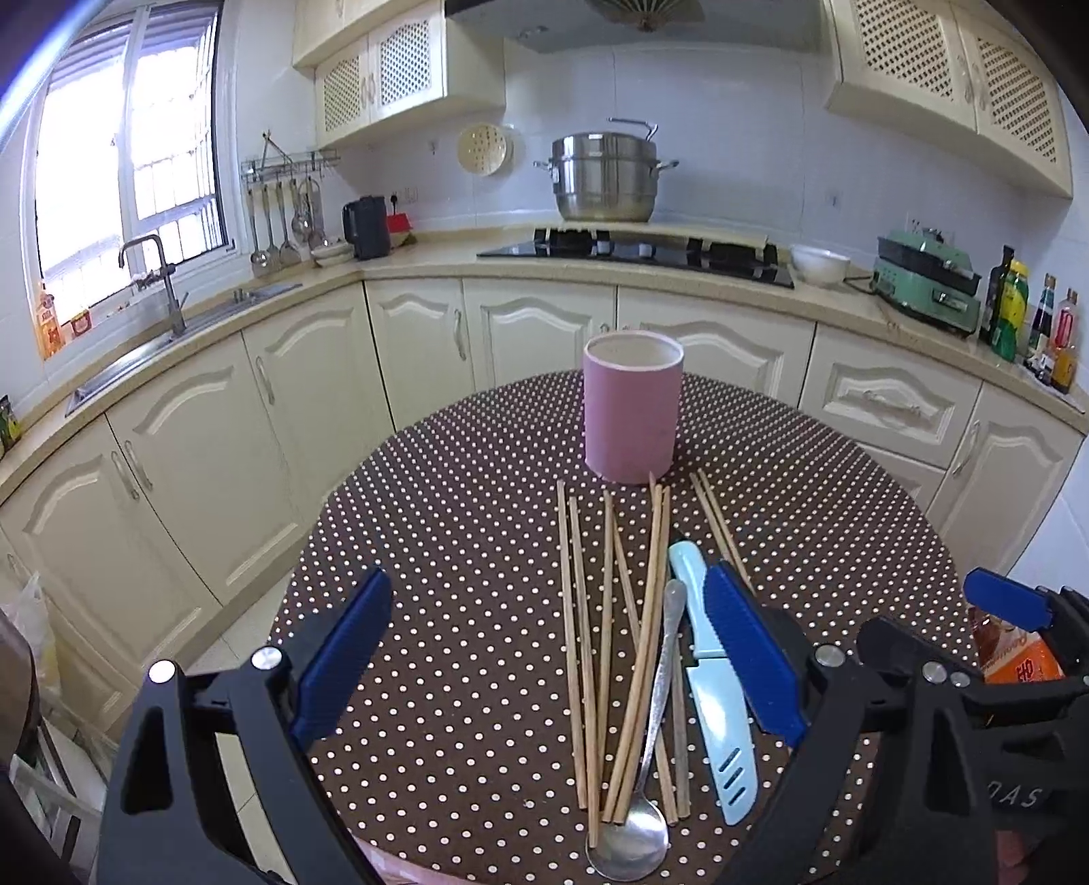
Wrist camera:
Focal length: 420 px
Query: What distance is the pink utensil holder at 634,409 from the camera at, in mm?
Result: 318 mm.
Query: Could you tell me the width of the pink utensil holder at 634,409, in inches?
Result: 3.1 in.
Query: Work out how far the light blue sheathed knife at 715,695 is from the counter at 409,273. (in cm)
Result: 116.4 cm.
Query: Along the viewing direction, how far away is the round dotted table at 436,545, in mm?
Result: 310 mm.
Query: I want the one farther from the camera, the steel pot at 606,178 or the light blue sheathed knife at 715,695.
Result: The steel pot.
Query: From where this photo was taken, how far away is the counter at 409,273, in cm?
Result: 103.9 cm.
